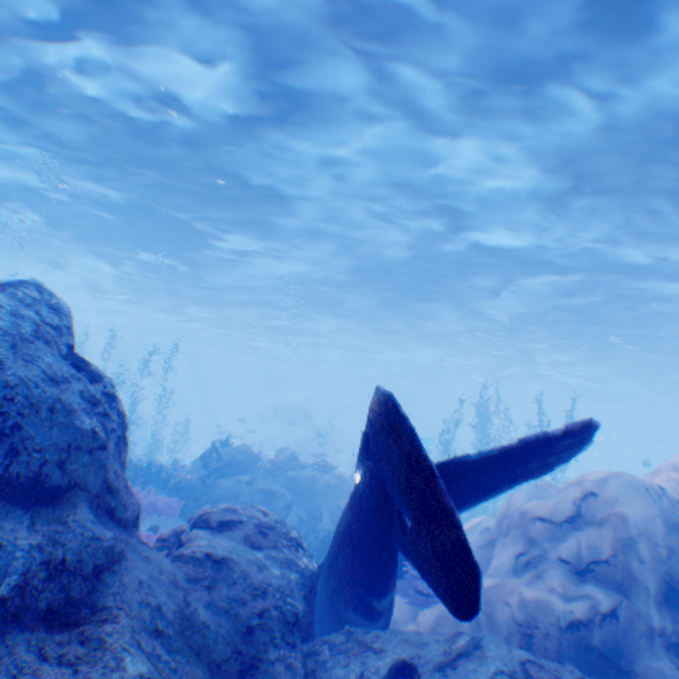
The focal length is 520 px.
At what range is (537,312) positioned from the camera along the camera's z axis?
93.4 ft

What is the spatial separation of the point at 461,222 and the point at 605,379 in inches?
1179

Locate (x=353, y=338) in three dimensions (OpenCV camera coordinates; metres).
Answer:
(1.24, -0.01, 43.16)

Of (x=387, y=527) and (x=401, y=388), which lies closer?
(x=387, y=527)

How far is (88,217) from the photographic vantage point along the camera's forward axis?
84.9ft

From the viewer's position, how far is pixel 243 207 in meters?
21.7

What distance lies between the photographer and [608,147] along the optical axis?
1386 centimetres

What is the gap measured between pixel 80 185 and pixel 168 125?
25.8 feet

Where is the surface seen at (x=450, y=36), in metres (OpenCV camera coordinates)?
(2.41, -6.51, 11.27)

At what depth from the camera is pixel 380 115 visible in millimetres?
14289

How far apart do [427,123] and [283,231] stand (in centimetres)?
1045

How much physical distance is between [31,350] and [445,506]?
4389 millimetres

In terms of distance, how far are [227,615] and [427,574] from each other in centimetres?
238

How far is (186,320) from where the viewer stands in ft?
156

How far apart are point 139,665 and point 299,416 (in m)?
53.3

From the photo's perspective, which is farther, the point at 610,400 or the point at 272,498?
the point at 610,400

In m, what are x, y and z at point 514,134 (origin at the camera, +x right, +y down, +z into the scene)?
(4.79, -5.53, 14.05)

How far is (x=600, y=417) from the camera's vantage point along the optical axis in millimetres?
66020

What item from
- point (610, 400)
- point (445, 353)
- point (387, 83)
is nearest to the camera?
point (387, 83)

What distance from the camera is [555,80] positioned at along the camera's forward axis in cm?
1190

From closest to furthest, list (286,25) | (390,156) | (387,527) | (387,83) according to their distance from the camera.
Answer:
(387,527) → (286,25) → (387,83) → (390,156)

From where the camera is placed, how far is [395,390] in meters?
72.4

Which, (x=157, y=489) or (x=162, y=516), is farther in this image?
(x=157, y=489)
